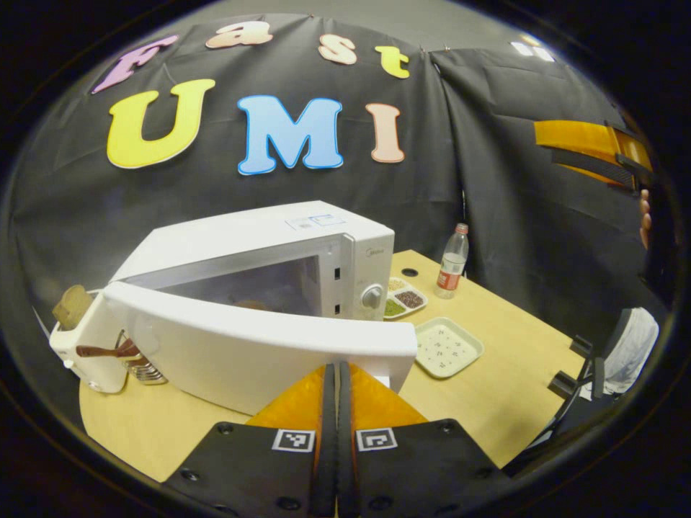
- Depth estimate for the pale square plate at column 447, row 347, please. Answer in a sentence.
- It's 44.1 cm away.
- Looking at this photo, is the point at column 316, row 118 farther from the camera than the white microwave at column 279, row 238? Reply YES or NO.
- YES
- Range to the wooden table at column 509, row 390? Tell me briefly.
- Around 28.8 cm.
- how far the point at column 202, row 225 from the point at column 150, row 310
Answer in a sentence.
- They're about 30.0 cm apart.
